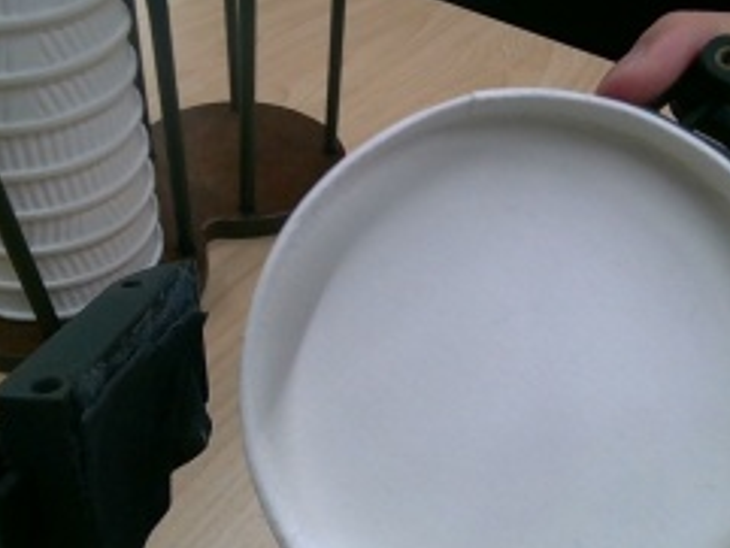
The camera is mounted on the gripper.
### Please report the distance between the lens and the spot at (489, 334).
about 61 mm

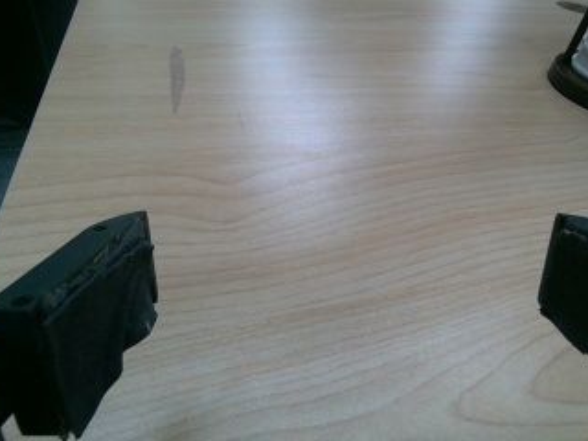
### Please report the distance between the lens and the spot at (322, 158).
about 206 mm

